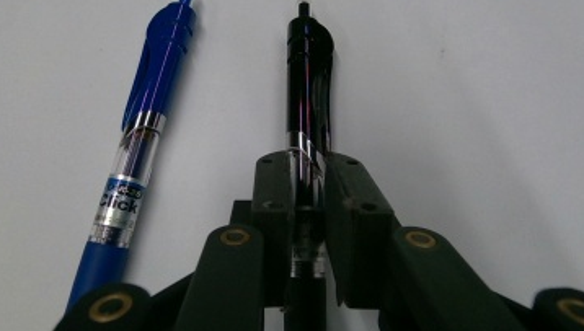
d_depth(the spot at pixel 51,119, the spot at pixel 372,220) ... 5.0 cm.
camera depth of the spot at pixel 64,119 ... 12.1 cm.
the spot at pixel 10,100 distance from viewpoint ... 12.2 cm.
distance the spot at pixel 51,119 to the spot at pixel 566,66 ... 18.4 cm.
